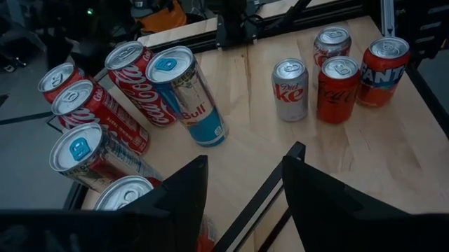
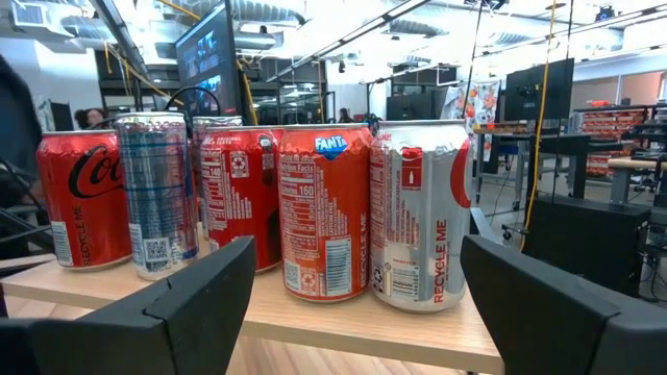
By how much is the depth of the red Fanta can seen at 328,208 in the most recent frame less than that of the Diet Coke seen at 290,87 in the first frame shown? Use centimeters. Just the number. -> 17.3
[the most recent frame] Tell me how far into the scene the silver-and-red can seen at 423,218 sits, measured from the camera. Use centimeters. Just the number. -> 20.3
